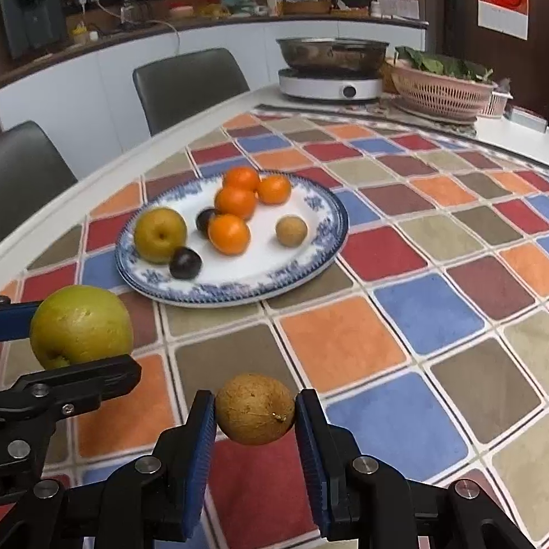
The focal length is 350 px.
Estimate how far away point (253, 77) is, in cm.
152.9
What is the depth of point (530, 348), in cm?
19.8
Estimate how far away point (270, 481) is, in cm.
16.6
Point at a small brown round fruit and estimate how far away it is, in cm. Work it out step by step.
Location: (254, 408)
Edge pixels: (255, 373), (255, 446)
Size in pixels = 446 - 373 = 73 px
Actual size ≈ 2.4 cm
Distance = focal length × actual size / size in pixels = 350 × 2.4 / 73 = 11.5 cm
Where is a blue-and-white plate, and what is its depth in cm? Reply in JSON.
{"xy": [305, 271], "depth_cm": 25.3}
